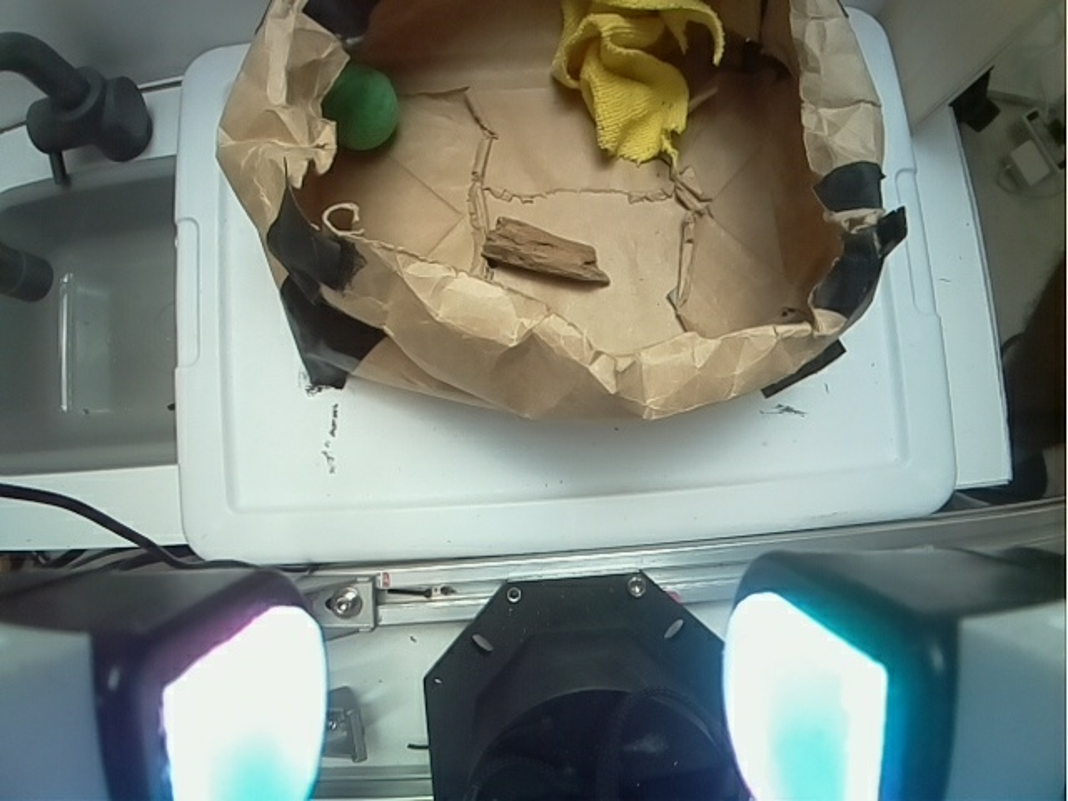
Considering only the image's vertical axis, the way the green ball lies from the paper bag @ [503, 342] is up.
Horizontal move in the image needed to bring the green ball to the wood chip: right.
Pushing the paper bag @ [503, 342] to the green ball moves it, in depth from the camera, farther
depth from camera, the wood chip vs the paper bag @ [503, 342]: farther
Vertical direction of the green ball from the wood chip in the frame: up
